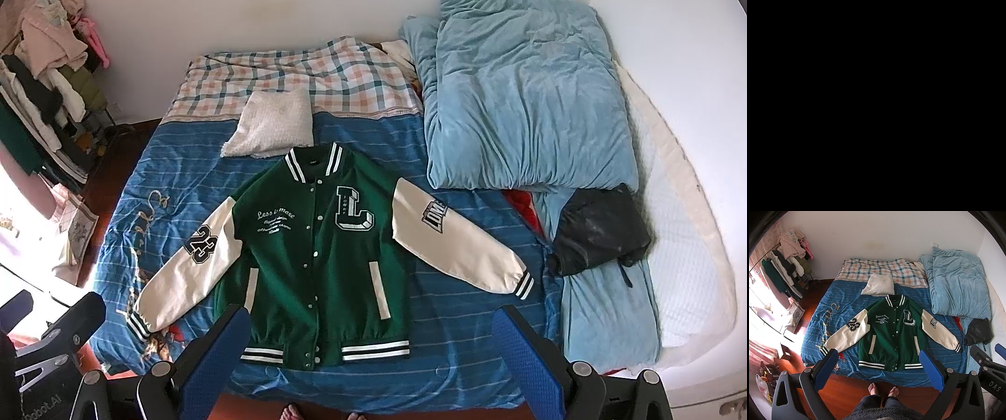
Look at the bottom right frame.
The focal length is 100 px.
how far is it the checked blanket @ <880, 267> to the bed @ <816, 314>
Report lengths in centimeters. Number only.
91.3
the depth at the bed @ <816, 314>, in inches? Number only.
31.4
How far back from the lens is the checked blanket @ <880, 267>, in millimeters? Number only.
1110
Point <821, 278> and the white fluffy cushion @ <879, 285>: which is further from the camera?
point <821, 278>
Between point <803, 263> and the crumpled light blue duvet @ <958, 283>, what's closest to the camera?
crumpled light blue duvet @ <958, 283>
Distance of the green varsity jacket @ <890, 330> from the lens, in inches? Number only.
28.3
